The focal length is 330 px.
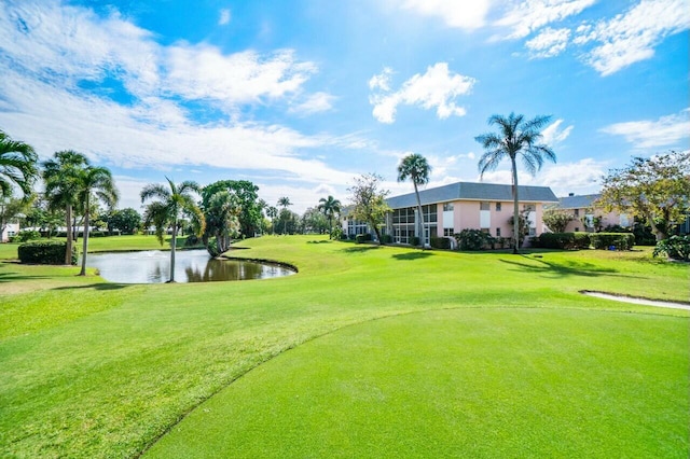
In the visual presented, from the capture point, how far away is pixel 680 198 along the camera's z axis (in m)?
24.8

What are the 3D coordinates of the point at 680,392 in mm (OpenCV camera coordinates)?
(4798, 2334, 4648)

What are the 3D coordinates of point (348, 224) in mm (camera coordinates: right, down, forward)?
(856, -1101, 73812)

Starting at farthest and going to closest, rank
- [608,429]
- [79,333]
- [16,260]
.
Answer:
[16,260] > [79,333] > [608,429]

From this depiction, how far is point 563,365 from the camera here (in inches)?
217

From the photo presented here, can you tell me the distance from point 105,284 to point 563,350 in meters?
20.5

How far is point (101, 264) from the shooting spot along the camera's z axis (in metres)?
35.9

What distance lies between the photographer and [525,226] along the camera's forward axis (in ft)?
131

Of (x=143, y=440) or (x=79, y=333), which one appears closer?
(x=143, y=440)

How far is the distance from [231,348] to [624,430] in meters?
6.52

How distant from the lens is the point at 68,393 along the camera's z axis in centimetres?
525

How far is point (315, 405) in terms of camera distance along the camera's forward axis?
14.5 ft

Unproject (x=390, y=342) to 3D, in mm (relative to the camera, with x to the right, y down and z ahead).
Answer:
(975, 2398, 6926)

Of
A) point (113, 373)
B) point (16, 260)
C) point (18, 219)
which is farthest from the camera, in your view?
point (18, 219)

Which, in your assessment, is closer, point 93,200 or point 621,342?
point 621,342

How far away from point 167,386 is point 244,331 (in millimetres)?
3056

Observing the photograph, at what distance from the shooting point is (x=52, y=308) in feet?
36.4

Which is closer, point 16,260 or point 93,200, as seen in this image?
point 93,200

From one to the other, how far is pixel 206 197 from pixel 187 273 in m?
45.7

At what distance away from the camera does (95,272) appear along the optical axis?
26953mm

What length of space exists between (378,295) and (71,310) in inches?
425

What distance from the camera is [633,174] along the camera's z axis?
26.9m

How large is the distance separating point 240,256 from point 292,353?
125 feet
